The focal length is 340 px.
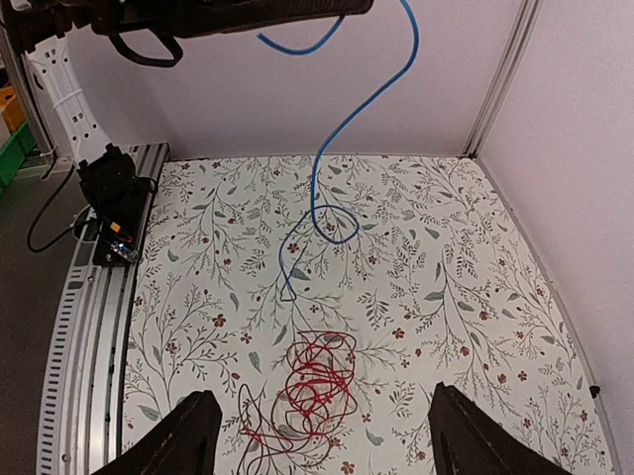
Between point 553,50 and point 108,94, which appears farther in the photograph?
point 108,94

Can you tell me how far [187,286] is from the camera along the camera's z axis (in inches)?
18.40

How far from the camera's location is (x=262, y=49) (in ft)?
1.812

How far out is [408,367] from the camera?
42.1cm

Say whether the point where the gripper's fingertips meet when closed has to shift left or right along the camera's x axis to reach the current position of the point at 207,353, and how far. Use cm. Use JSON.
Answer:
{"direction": "left", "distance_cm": 14.6}

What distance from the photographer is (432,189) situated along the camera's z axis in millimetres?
654

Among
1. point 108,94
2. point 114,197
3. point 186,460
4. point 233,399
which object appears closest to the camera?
point 186,460

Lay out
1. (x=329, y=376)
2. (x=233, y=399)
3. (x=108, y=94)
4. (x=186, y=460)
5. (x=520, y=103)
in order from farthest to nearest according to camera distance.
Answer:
(x=520, y=103) → (x=108, y=94) → (x=329, y=376) → (x=233, y=399) → (x=186, y=460)

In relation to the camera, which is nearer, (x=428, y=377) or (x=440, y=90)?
(x=428, y=377)

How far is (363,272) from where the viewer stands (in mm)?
512

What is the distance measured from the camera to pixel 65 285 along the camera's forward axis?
435 millimetres

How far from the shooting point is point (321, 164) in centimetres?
66.6

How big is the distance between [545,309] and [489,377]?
187 mm

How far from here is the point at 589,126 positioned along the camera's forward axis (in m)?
0.428

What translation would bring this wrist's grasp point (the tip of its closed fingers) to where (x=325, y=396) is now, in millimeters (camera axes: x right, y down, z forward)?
(8, 149, 296)

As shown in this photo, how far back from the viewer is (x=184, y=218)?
547 millimetres

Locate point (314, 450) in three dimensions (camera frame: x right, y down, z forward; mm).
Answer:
(-4, 255, 344)

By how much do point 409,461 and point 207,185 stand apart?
21.73 inches

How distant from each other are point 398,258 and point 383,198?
5.37 inches

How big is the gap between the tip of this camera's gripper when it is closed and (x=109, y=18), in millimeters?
162

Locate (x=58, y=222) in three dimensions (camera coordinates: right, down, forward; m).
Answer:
(-0.490, -0.024, 0.509)

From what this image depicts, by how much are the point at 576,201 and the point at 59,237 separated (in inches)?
36.33

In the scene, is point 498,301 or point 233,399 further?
point 498,301

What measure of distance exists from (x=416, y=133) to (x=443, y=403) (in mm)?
744

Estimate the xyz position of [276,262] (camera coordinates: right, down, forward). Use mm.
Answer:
(-63, 42, 509)

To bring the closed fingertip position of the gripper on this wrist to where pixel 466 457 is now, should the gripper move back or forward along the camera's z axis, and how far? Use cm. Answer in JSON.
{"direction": "back", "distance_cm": 2.2}

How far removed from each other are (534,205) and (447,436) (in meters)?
0.663
